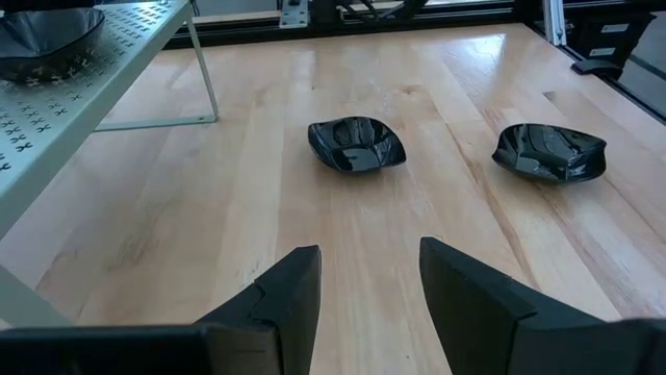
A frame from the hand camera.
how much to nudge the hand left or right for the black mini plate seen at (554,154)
18.5 centimetres right

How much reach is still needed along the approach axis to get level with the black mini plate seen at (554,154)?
19.7 centimetres

